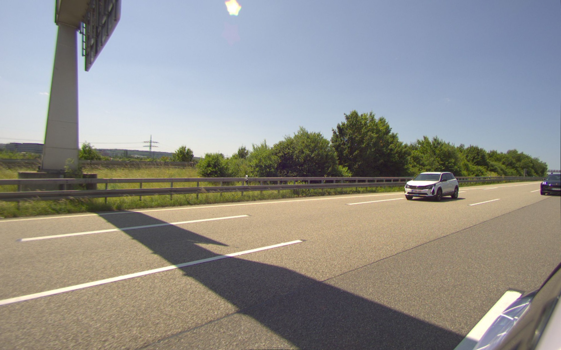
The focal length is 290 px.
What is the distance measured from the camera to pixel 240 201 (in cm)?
1502

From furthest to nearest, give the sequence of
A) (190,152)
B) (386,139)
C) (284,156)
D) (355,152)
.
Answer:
(190,152) > (386,139) > (355,152) > (284,156)

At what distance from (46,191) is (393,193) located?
20.2 m

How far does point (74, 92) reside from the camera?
1257 cm

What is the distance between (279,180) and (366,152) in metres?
14.0

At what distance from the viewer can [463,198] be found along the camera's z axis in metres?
17.5

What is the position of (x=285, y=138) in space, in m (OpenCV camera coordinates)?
(0.72, -2.72, 24.32)

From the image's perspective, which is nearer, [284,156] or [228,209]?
[228,209]

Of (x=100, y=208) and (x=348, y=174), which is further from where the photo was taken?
(x=348, y=174)

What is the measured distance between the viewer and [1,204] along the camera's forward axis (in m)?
10.6

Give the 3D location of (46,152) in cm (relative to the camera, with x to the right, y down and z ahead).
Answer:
(-956, -78, 1203)

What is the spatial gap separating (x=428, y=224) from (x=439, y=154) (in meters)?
40.3

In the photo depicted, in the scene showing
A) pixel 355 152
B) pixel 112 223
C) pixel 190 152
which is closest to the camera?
pixel 112 223

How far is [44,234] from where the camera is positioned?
6.94 meters

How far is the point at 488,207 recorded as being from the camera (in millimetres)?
13159

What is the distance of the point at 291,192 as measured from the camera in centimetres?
1813

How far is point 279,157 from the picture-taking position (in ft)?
72.1

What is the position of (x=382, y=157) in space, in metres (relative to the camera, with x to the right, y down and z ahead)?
(11.04, -1.48, 30.27)

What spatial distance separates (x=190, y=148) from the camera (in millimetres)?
46590

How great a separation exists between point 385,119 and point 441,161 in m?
14.7

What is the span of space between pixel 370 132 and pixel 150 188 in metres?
21.4

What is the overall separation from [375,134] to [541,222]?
20775mm
